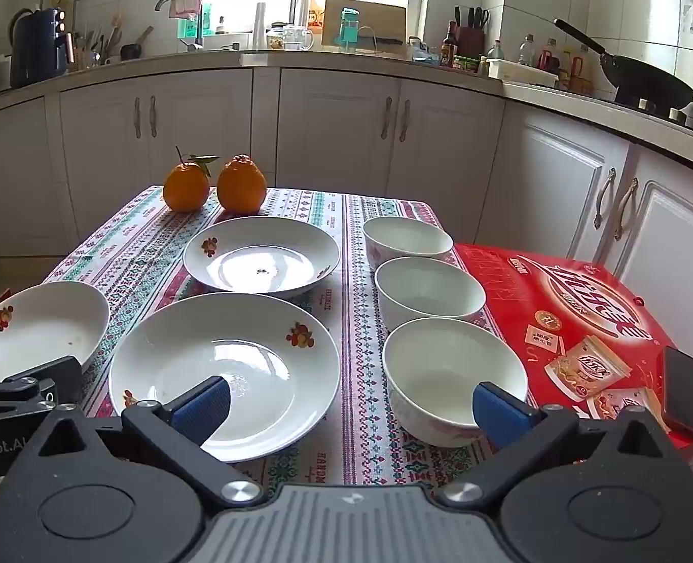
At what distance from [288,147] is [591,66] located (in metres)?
1.314

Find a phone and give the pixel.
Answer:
(685, 393)

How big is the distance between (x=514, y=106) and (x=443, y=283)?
99.7 centimetres

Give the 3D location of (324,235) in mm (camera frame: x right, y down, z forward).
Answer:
(-27, -58, 471)

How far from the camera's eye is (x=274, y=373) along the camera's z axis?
0.303 metres

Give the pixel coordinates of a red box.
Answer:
(584,323)

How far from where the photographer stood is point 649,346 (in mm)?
403

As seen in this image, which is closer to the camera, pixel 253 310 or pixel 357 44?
pixel 253 310

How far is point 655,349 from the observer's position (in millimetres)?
398

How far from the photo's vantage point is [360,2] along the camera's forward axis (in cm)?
128.6

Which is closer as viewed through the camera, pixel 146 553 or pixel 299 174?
pixel 146 553

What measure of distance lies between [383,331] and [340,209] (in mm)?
326

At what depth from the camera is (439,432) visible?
22.4cm

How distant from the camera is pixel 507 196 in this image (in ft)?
3.792

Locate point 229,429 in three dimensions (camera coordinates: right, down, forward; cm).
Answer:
(-8.5, 10.7, 25.0)

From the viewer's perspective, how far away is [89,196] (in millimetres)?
1164

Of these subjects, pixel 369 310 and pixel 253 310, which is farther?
pixel 369 310

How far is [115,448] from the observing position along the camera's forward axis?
71 mm

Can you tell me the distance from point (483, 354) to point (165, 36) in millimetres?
1773
